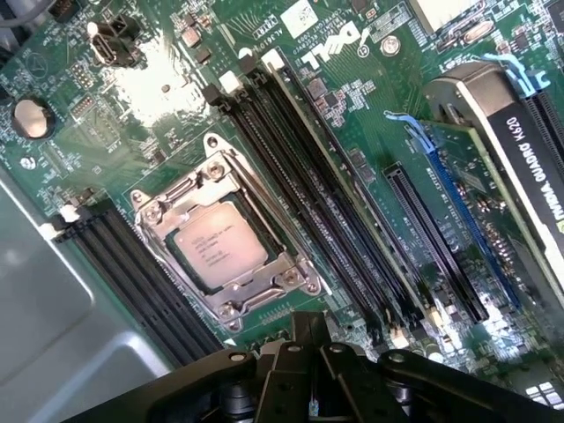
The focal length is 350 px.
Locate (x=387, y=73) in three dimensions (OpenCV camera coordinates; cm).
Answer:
(4.7, -6.3, 15.3)

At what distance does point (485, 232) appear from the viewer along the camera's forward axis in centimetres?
14.2

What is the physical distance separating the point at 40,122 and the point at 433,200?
20.9 centimetres

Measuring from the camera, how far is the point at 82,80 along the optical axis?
0.18m

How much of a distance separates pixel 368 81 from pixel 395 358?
116 millimetres

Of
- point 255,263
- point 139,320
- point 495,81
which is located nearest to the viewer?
point 495,81

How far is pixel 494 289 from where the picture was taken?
175mm

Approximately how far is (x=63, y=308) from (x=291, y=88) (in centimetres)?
17.4

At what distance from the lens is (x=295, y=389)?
0.08 m

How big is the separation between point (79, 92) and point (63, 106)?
0.01 metres

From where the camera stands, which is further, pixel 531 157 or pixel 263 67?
pixel 263 67

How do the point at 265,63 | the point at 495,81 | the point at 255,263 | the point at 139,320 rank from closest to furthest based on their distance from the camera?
the point at 495,81 < the point at 265,63 < the point at 255,263 < the point at 139,320

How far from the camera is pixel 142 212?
0.631 feet

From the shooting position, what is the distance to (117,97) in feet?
0.59

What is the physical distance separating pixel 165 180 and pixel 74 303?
3.68 inches

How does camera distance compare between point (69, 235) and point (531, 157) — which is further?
point (69, 235)

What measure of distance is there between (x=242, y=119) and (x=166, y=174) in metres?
0.06

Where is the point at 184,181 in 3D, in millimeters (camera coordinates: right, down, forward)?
(-50, -17, 180)

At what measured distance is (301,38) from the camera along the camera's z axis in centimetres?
15.5

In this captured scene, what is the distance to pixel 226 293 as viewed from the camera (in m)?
0.20

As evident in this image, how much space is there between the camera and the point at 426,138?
14.4cm

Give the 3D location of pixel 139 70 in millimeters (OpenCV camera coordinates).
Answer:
(-71, -72, 172)
